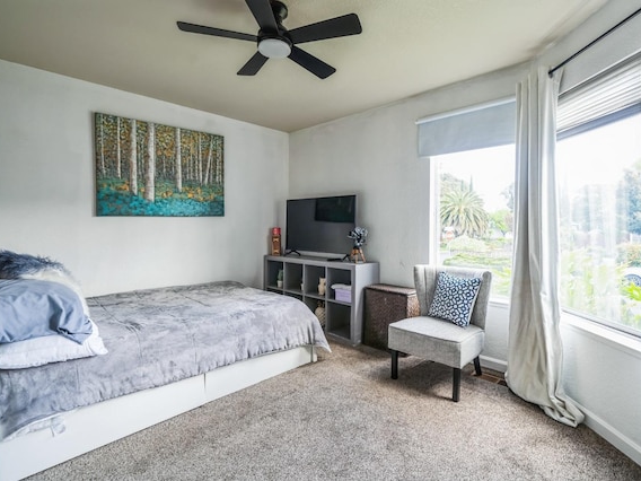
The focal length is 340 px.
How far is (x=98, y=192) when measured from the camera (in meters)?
3.20

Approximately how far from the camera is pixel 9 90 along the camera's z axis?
2.81 metres

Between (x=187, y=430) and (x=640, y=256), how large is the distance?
9.01 feet

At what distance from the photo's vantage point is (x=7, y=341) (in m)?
1.64

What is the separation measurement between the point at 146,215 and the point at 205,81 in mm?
1420

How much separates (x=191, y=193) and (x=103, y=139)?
911 mm

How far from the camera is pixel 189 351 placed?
2.24 meters

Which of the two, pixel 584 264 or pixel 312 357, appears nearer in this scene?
pixel 584 264

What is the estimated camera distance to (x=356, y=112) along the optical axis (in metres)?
3.83

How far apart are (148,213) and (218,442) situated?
94.2 inches

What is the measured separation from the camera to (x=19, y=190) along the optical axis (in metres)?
2.87

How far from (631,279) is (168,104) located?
13.5 ft

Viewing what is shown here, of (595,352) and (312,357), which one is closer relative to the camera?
(595,352)

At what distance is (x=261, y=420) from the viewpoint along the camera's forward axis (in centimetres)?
211

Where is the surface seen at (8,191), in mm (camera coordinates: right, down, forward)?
(-2473, -390, 2827)

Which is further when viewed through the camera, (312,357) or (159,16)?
(312,357)

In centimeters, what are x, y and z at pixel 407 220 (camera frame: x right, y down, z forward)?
(89, -20, 340)

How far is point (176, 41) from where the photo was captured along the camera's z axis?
2392 mm

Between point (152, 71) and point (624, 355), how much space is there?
378 centimetres

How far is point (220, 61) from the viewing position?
2670 millimetres

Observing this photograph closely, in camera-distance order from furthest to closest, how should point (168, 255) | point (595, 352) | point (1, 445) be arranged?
1. point (168, 255)
2. point (595, 352)
3. point (1, 445)

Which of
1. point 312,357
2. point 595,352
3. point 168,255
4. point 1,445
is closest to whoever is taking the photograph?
point 1,445

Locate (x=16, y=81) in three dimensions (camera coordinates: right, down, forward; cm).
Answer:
(-242, -127, 283)
